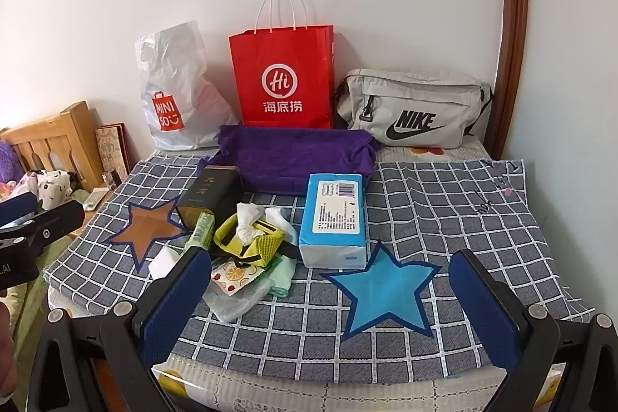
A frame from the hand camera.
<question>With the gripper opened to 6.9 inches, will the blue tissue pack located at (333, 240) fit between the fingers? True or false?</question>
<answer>True</answer>
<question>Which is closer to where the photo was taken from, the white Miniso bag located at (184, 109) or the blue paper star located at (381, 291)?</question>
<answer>The blue paper star</answer>
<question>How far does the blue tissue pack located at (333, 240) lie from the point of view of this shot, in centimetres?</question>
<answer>36.1 centimetres</answer>
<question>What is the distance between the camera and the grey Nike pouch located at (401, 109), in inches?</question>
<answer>24.4 inches</answer>
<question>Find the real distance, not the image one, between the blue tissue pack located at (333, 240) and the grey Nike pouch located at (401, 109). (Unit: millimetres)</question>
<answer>382 millimetres</answer>
